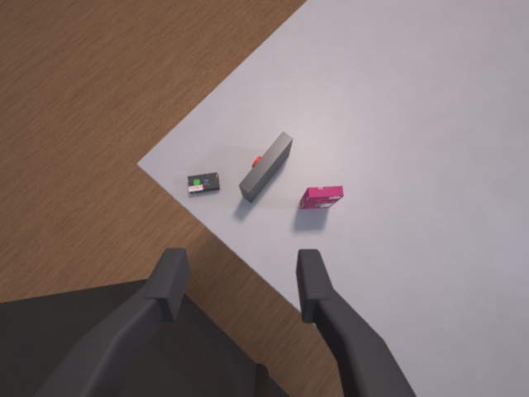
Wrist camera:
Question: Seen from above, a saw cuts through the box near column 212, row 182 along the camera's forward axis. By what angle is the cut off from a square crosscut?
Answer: 9 degrees

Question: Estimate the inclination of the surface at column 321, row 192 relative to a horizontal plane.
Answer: 2 degrees

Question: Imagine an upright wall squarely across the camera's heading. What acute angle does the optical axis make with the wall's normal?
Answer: 76 degrees

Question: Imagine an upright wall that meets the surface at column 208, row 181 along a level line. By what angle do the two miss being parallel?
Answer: 90 degrees

